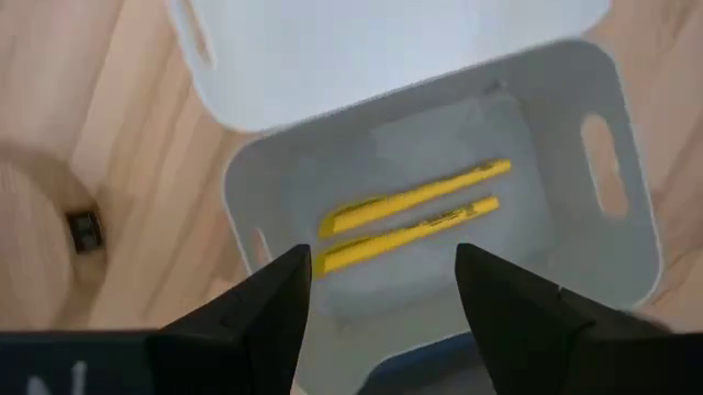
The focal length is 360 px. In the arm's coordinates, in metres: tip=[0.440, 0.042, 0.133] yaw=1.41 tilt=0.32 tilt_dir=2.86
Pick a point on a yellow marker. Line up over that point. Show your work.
Yellow marker: at (353, 215)
Where the gripper would land: (363, 223)
Offset right in the image: about -0.007 m
Offset up in the image: about 0.005 m
Image right, in the arm's axes = (cos(yaw), sin(yaw)) = (cos(1.41), sin(1.41)) = (0.160, 0.987)
Image up, in the arm's axes = (-sin(yaw), cos(yaw)) = (-0.987, 0.160)
Move = offset right * image right + offset up * image up = -0.007 * (0.160, 0.987) + 0.005 * (-0.987, 0.160) = (-0.006, -0.006) m
Goal = tip + move = (0.440, 0.042) + (-0.006, -0.006) = (0.434, 0.036) m
Length of the move = sqrt((-0.006)^2 + (-0.006)^2) = 0.008 m
Lined up before moving (within 0.02 m)? 0.008 < 0.02, so yes
